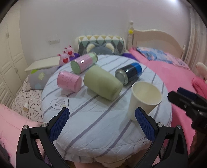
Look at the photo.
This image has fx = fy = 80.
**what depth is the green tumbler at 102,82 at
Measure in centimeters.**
21.3 cm.

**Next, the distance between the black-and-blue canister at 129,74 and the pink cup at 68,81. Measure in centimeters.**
20.0 cm.

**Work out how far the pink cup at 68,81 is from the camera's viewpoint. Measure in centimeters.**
22.8 cm.

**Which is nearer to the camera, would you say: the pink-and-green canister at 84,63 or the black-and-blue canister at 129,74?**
The black-and-blue canister.

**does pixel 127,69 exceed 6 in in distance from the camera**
Yes.

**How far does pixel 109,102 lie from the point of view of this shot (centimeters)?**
23.3 cm.

